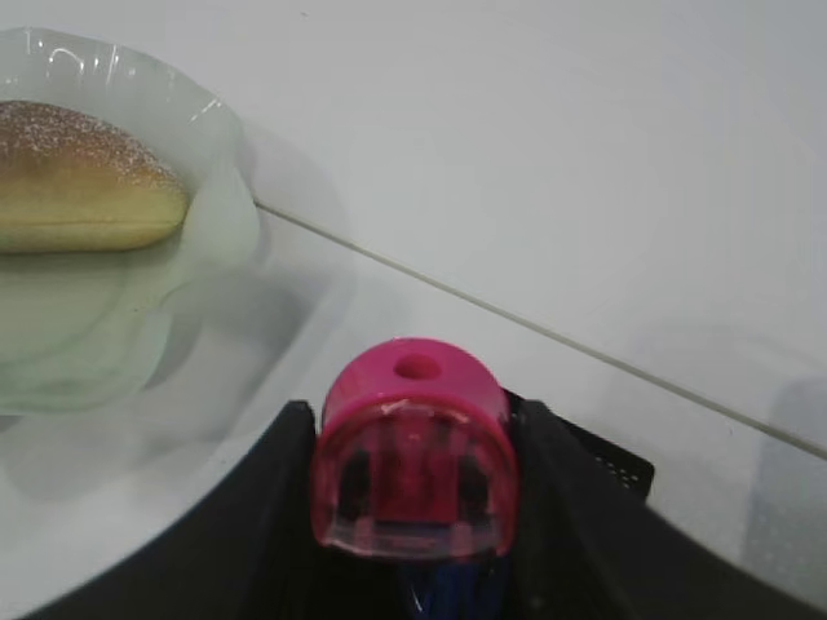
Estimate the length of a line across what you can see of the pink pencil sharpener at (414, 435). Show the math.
Real size ≈ 3.9 cm
Edge pixels: (414, 339), (414, 558)
Size in the image = 558 − 339 = 219 px
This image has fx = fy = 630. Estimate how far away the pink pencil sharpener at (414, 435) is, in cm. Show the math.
Distance = focal length × real size ÷ size in the image = 630 × 3.9 ÷ 219 = 11.2 cm
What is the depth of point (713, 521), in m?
0.260
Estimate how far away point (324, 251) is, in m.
0.323
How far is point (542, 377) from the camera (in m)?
0.291
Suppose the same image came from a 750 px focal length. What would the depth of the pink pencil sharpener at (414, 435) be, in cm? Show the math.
Distance = focal length × real size ÷ size in the image = 750 × 3.9 ÷ 219 = 13.4 cm
